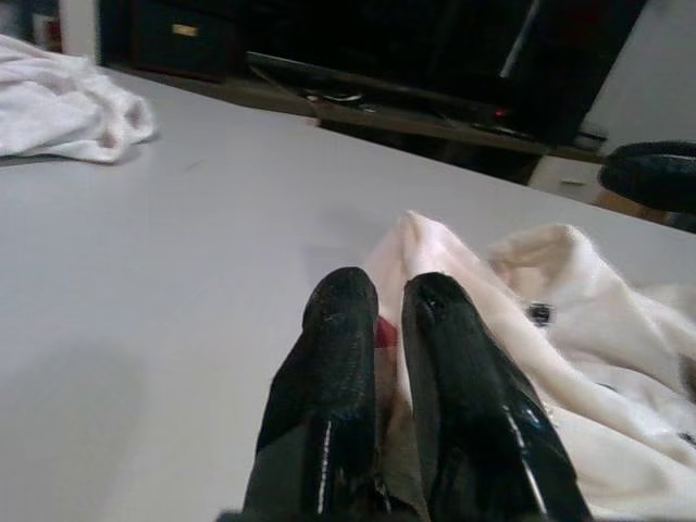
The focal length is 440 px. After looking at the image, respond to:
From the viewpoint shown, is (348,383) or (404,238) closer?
(348,383)

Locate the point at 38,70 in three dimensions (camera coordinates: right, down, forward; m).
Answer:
(-0.250, -0.156, 0.349)

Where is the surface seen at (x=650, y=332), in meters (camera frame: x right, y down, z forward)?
(0.135, 0.030, 0.199)

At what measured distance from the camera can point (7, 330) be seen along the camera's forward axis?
0.188 meters

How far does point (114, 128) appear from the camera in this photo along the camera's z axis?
36.9 cm

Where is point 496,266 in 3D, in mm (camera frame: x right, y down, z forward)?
(82, 1, 252)

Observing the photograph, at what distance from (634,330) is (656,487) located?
0.074m

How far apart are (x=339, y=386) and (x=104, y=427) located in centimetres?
14.0

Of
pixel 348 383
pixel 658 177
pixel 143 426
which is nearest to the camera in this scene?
pixel 348 383

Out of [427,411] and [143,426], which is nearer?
[427,411]

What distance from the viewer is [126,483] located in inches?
5.77

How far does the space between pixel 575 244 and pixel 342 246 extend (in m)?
0.171

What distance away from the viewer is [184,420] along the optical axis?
0.566ft

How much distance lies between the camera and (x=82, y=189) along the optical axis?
12.28 inches

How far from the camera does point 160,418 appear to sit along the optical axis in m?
0.171

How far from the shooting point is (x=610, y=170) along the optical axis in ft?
0.772

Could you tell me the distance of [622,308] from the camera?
20.3 centimetres

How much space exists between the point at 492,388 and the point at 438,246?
20.0cm

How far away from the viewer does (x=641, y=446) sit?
16.2 cm

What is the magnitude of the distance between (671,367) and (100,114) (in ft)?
1.385

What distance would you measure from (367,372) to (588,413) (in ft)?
0.474

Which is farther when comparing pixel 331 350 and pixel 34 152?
pixel 34 152

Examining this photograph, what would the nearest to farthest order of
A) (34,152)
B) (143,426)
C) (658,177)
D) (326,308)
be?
(326,308) < (143,426) < (658,177) < (34,152)
